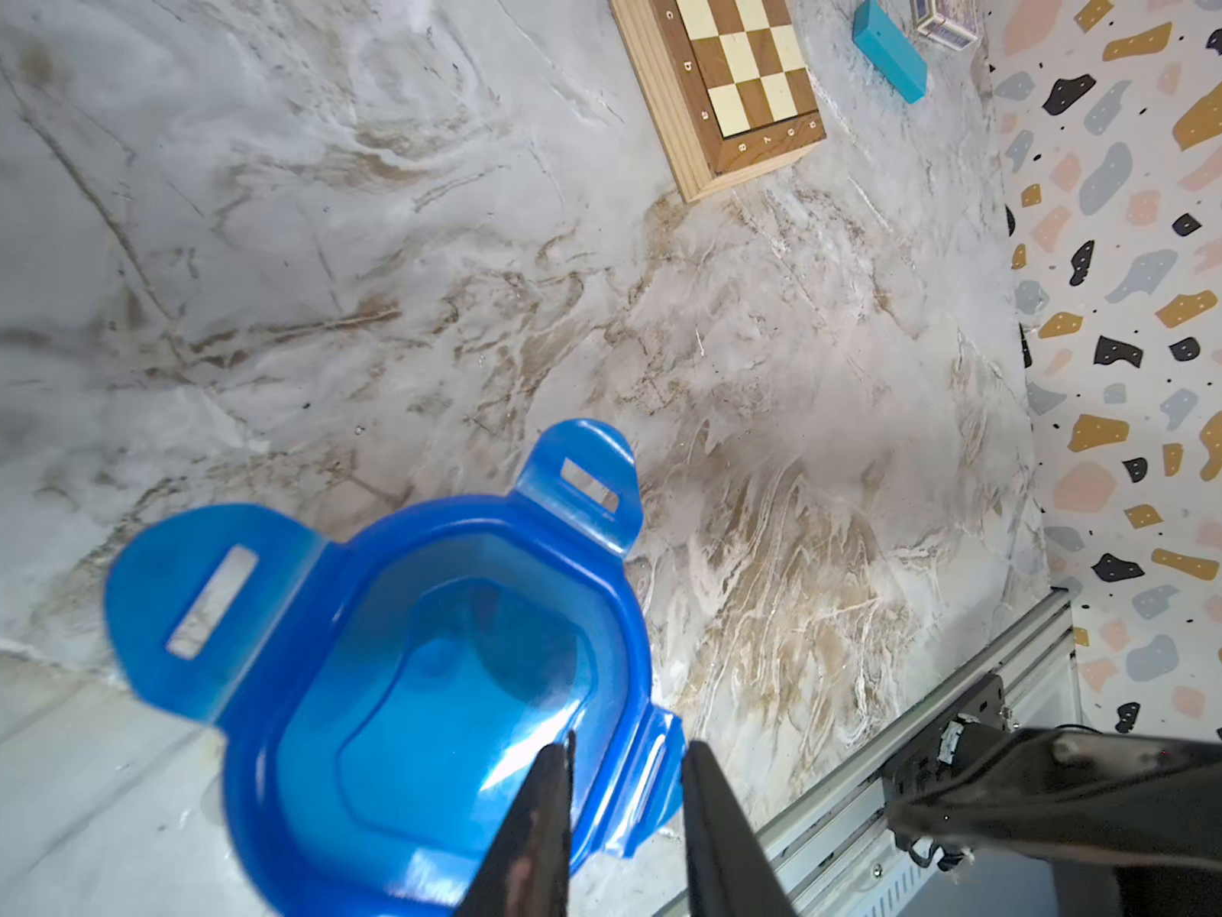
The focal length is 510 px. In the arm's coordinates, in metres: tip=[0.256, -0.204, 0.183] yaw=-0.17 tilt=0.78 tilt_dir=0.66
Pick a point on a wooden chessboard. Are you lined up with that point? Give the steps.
Wooden chessboard: at (712, 52)
Spot straight below the gripper: (425, 621)
Gap right in the picture ≈ 0.144 m
Gap up in the picture ≈ 0.302 m
Picture right, in the arm's axes = (cos(yaw), sin(yaw)) = (cos(-0.17), sin(-0.17)) = (0.986, -0.169)
Picture up, in the arm's axes = (-sin(yaw), cos(yaw)) = (0.169, 0.986)
Move = gap right × picture right + gap up × picture up = 0.144 × (0.986, -0.169) + 0.302 × (0.169, 0.986) = (0.193, 0.273) m
Target = tip + move = (0.256, -0.204) + (0.193, 0.273) = (0.449, 0.069) m
Length of the move = √(0.193² + 0.273²) = 0.334 m
Lined up (within 0.02 m)? 0.334 ≥ 0.02, so no
